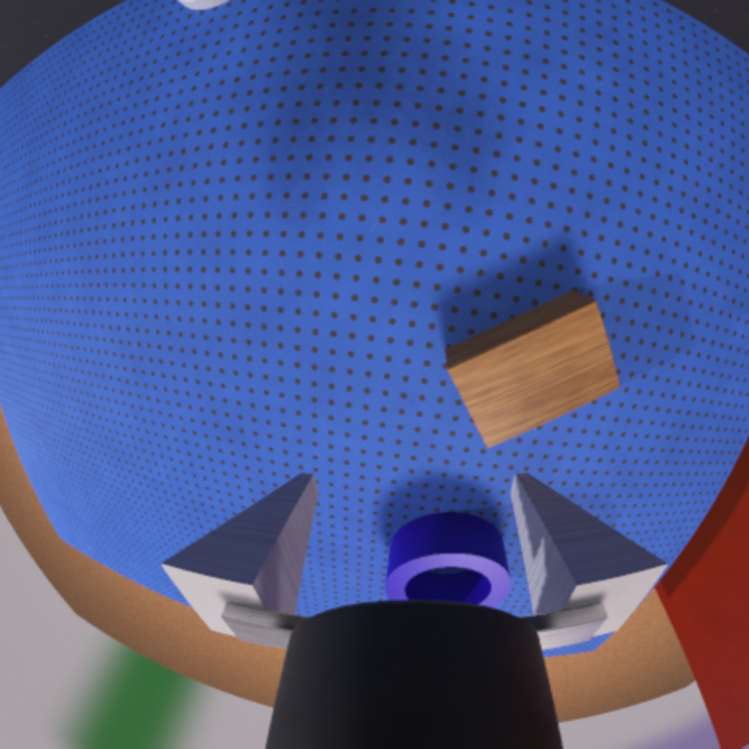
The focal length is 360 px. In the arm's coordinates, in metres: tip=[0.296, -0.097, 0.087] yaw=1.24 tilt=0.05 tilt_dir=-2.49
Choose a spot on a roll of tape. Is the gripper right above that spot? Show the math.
Roll of tape: at (448, 548)
Going straight down, the gripper lands at: (421, 377)
Gap right in the picture ≈ 0.024 m
Gap up in the picture ≈ -0.126 m
Picture right, in the arm's axes = (cos(yaw), sin(yaw)) = (cos(1.24), sin(1.24)) = (0.325, 0.946)
Picture up, in the arm's axes = (-sin(yaw), cos(yaw)) = (-0.946, 0.325)
Move = gap right · picture right + gap up · picture up = 0.024 · (0.325, 0.946) + (-0.126) · (-0.946, 0.325) = (0.127, -0.018) m
New position = tip + move = (0.296, -0.097) + (0.127, -0.018) = (0.423, -0.115) m
Distance to move = √(0.127² + (-0.018)²) = 0.128 m
Lined up (within 0.02 m)? 0.128 ≥ 0.02, so no
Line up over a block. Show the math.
Block: at (534, 367)
Going straight down, the gripper lands at: (421, 377)
Gap right in the picture ≈ 0.067 m
Gap up in the picture ≈ 0.023 m
Picture right, in the arm's axes = (cos(yaw), sin(yaw)) = (cos(1.24), sin(1.24)) = (0.325, 0.946)
Picture up, in the arm's axes = (-sin(yaw), cos(yaw)) = (-0.946, 0.325)
Move = gap right · picture right + gap up · picture up = 0.067 · (0.325, 0.946) + 0.023 · (-0.946, 0.325) = (0.000, 0.071) m
New position = tip + move = (0.296, -0.097) + (0.000, 0.071) = (0.296, -0.026) m
Distance to move = √(0.000² + 0.071²) = 0.071 m
Lined up before the move (within 0.02 m)? 0.071 ≥ 0.02, so no
